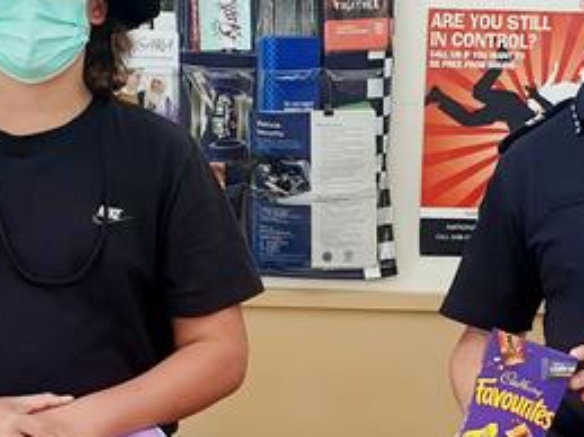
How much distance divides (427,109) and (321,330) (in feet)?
1.55

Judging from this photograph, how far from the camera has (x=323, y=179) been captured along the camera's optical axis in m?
2.10

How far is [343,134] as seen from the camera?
6.85 feet

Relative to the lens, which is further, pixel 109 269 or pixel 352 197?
pixel 352 197

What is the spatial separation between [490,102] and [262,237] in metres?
0.50

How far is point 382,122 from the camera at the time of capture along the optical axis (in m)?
2.09

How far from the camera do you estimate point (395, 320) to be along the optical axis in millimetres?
2145

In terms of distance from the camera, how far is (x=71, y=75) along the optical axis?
4.67 feet

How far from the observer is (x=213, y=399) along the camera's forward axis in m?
1.38

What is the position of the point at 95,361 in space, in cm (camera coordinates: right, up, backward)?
(-24, -17, -133)

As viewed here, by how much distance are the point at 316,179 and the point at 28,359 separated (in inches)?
35.3

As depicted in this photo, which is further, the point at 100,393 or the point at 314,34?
the point at 314,34

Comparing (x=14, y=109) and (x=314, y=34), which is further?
(x=314, y=34)

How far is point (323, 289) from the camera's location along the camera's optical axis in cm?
213

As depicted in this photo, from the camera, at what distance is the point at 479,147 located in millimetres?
2110

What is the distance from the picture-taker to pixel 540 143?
154 cm

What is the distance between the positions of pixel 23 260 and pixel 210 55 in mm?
877

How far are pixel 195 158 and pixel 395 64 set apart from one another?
31.0 inches

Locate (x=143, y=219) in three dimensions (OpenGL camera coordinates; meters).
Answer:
(-0.18, 0.00, -1.36)

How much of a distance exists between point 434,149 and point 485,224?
1.85 feet

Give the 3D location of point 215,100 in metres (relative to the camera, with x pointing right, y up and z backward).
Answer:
(-0.14, 0.22, -2.11)
